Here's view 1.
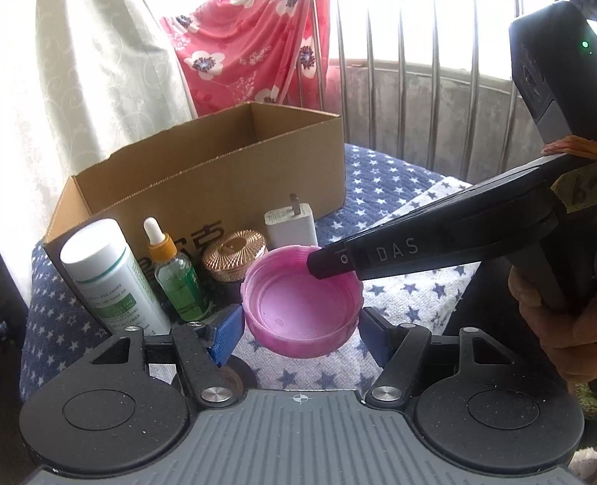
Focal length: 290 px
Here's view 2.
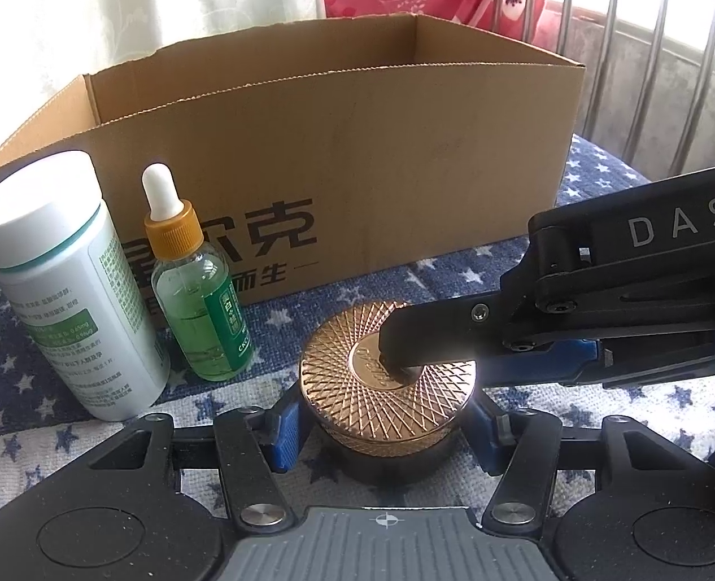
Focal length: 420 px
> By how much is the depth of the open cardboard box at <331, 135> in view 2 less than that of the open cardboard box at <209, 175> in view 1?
56 millimeters
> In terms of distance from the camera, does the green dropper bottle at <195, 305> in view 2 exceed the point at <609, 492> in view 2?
Yes
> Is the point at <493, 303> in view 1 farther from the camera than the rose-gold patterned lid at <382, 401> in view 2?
Yes
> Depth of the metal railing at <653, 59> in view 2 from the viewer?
Approx. 704 millimeters
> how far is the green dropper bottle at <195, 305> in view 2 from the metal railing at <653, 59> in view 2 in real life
Approx. 1083 millimeters
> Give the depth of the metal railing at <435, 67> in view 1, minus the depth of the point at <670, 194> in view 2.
727 millimeters
